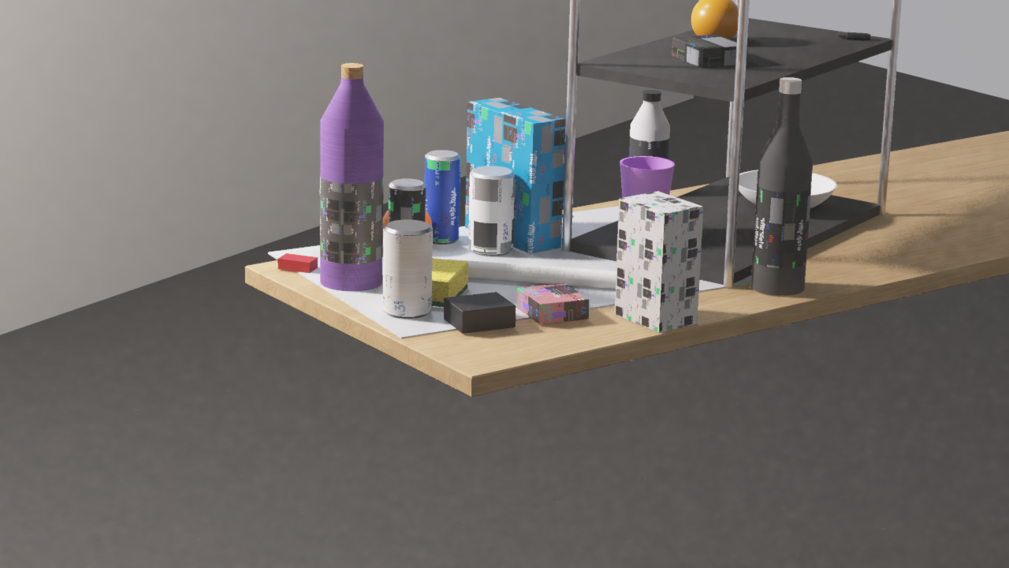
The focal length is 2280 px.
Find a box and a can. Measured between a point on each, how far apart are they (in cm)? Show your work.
Box: at (658, 261), depth: about 302.6 cm
Can: at (443, 194), depth: about 338.8 cm
Offset in the image plane: about 31.2 cm
Depth offset = 338.8 - 302.6 = 36.2 cm
Total distance = sqrt(offset in the image plane^2 + depth offset^2) = sqrt(31.2^2 + 36.2^2) = 47.8 cm
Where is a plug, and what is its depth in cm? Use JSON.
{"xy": [855, 36], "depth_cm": 353.4}
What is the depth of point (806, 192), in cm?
318.5
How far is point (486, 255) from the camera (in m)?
3.36
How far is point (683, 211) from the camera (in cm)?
302.1
